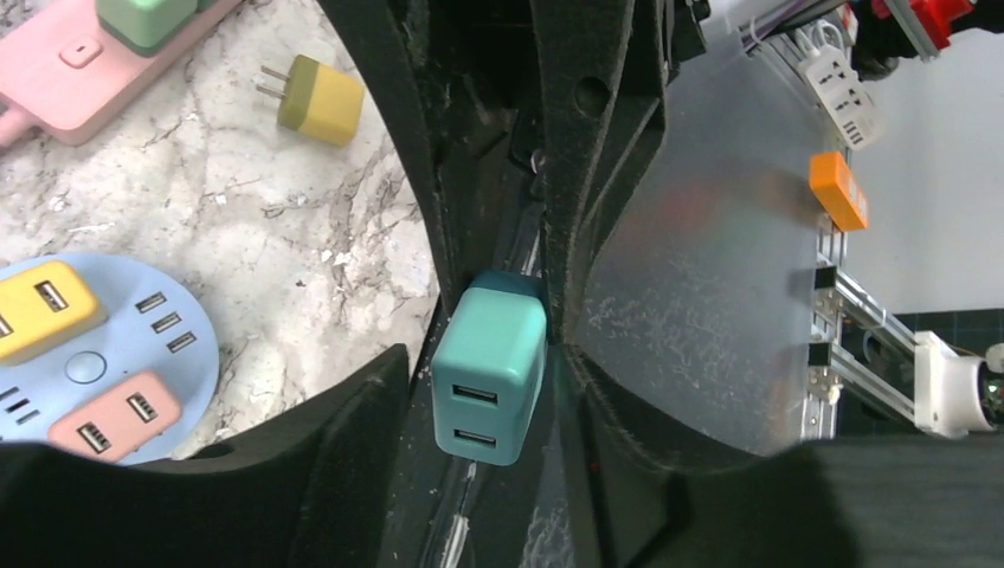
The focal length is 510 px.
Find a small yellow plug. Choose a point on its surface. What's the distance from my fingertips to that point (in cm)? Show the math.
Where the fingertips would meet: pixel (481, 354), depth ≈ 14.9 cm
Small yellow plug: pixel (314, 97), depth ≈ 31.3 cm
Forward = object depth - fingertip depth = 31.3 - 14.9 = 16.4 cm
Right of the fingertips ≈ -11.1 cm
Down from the fingertips ≈ -13.7 cm
Distance = √(forward² + right² + down²) = √(16.4² + (-11.1)² + (-13.7)²) = 24.1 cm
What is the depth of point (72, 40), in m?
0.25
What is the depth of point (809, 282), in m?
0.69
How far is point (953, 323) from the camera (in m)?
1.59
